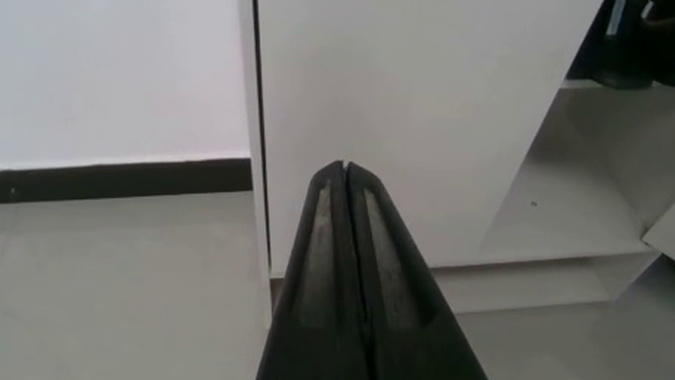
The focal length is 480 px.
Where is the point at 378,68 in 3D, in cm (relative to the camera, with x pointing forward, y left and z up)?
(33.2, -2.7, 8.3)

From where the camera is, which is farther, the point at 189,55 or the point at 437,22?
the point at 189,55

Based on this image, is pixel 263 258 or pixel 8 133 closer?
pixel 263 258

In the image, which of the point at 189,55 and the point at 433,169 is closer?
the point at 433,169

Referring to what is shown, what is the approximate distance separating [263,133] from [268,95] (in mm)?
35

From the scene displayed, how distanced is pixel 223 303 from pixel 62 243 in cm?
25.2

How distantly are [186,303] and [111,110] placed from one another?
0.892ft

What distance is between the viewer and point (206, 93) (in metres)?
0.614

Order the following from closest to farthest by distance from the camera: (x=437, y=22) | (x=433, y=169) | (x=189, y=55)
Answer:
(x=437, y=22), (x=433, y=169), (x=189, y=55)

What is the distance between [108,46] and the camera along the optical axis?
1.800ft

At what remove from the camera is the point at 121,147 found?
2.133 ft

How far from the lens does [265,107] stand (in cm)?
33.7

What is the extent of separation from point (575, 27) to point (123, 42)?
0.469 meters

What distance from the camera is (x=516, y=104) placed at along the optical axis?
37.7 cm

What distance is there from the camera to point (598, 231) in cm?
58.4

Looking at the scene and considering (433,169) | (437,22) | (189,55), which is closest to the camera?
(437,22)

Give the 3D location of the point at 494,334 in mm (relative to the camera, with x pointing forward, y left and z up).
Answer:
(637, -203, -190)

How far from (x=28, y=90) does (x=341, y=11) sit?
0.475m

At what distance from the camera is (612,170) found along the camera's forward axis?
2.101 ft

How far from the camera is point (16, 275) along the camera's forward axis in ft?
2.013

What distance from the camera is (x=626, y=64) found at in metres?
0.411

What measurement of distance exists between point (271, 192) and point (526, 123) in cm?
21.5

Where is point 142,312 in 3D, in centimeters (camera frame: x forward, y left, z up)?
(60.0, 25.3, -15.8)
